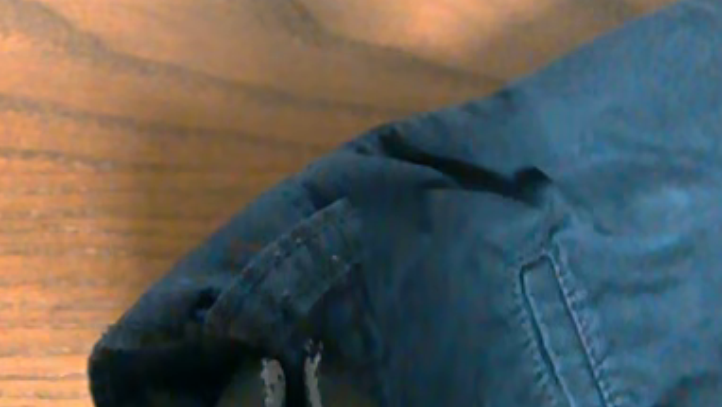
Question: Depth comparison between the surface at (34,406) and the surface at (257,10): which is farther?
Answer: the surface at (257,10)

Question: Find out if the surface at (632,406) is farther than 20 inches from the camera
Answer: no

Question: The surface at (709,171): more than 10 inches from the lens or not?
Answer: no

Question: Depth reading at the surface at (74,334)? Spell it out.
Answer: six inches

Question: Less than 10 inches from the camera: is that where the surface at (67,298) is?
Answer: yes

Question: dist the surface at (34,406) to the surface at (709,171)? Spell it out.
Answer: eight inches

